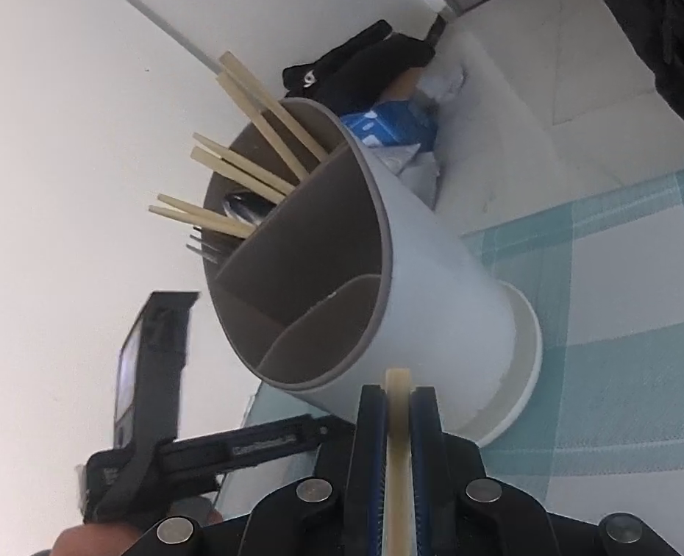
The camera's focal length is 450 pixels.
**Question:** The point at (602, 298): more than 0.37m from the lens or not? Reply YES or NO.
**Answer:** NO

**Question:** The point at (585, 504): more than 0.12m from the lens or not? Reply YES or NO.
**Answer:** YES

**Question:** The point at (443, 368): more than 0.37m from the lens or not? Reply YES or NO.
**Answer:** NO

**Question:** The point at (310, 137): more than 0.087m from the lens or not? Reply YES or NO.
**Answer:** YES

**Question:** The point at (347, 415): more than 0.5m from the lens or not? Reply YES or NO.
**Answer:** NO

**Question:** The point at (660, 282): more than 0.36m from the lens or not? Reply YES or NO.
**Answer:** NO

